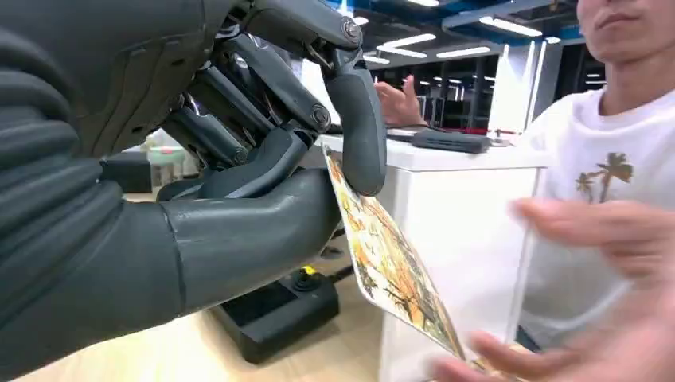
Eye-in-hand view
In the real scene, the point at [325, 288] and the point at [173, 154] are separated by 63.7 centimeters, point to point.
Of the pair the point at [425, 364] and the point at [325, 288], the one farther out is the point at [325, 288].
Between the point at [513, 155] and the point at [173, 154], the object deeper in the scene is the point at [173, 154].
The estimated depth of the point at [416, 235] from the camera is 30.5 centimeters.
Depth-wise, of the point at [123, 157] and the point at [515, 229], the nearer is the point at [515, 229].
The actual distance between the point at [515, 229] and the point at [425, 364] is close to 17.1 centimeters.
